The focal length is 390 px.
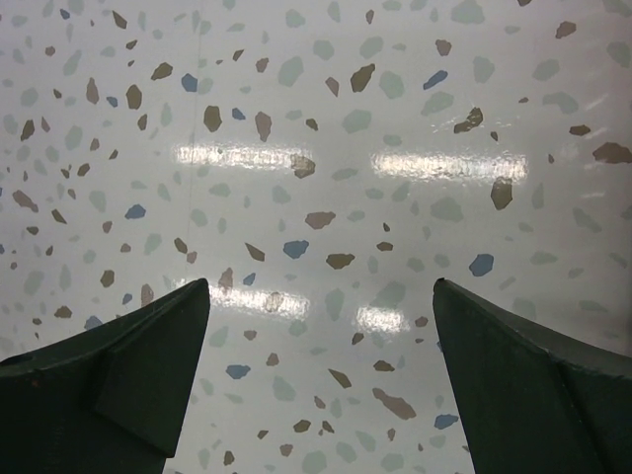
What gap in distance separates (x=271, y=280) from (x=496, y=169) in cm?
16.4

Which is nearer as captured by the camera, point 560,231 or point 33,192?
point 560,231

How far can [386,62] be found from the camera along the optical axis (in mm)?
246

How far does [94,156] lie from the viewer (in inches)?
12.19

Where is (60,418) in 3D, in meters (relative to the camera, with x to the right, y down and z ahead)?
(-0.045, 0.030, 0.066)

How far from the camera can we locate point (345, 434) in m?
0.27

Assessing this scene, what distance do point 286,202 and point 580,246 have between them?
0.18 meters

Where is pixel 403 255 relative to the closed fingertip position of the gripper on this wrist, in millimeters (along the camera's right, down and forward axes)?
(52, -10, 101)

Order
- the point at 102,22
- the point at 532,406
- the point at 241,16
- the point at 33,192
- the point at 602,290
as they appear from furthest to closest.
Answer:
1. the point at 33,192
2. the point at 102,22
3. the point at 241,16
4. the point at 602,290
5. the point at 532,406

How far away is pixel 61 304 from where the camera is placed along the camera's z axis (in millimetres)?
327

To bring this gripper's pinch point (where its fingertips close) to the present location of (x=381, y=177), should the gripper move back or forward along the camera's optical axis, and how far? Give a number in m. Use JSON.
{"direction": "forward", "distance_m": 0.102}

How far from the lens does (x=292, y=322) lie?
27.3cm

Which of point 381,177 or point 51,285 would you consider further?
point 51,285

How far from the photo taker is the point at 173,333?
113 millimetres

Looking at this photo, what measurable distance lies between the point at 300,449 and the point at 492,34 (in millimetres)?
301

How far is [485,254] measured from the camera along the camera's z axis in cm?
23.7

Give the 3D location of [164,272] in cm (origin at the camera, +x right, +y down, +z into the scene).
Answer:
(-12.3, 2.2, 29.8)

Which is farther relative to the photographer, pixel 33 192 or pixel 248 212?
pixel 33 192

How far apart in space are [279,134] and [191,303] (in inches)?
6.63

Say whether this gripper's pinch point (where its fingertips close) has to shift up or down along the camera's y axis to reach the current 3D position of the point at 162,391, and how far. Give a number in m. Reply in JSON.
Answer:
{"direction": "down", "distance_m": 0.023}

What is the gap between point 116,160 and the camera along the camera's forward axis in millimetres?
304

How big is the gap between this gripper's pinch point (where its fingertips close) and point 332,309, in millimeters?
119

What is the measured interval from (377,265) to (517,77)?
0.460 ft

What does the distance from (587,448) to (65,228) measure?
1.209ft

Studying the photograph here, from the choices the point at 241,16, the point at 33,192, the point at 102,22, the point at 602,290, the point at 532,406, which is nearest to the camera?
the point at 532,406

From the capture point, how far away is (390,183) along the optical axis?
25.0 cm

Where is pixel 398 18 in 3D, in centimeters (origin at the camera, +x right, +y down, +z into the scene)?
(4.7, -14.2, 24.3)
